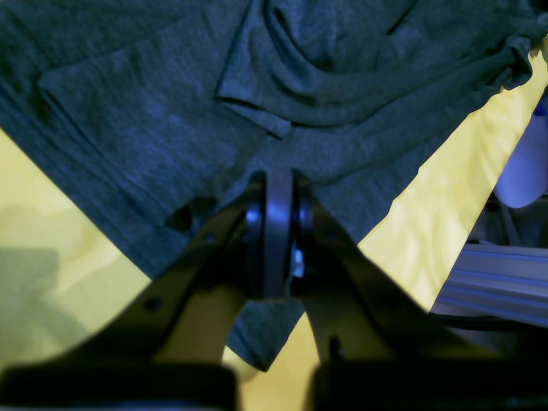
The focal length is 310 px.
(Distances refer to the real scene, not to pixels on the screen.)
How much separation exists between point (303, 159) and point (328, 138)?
2.4cm

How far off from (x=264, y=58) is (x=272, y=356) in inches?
6.17

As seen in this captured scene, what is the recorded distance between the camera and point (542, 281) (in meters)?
0.29

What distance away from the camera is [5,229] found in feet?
0.37

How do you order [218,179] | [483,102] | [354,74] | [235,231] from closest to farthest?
[235,231]
[218,179]
[354,74]
[483,102]

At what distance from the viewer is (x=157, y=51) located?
14.2cm

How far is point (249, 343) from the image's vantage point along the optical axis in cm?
15.8

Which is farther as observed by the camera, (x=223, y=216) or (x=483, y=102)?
(x=483, y=102)

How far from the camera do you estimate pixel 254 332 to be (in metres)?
0.16

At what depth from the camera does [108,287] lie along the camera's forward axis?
0.423 feet

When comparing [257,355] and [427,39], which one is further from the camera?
[427,39]

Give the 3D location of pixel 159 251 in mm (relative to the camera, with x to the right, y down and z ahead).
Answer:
(-51, 21, 138)

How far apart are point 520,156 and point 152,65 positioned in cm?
135.4

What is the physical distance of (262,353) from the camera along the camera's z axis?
6.32 inches

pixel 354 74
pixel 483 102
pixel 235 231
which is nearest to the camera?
pixel 235 231

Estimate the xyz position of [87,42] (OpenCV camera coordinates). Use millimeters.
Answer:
(-75, -65, 123)

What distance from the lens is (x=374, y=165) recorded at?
21.4 cm

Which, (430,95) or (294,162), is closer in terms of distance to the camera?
(294,162)

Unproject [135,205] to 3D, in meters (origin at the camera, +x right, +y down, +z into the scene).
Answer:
(-0.059, 0.000, 0.132)

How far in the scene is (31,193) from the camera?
116 millimetres

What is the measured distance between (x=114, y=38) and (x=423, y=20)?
0.790ft

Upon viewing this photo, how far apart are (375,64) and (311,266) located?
177 millimetres

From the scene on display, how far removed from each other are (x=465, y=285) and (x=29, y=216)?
0.40 metres
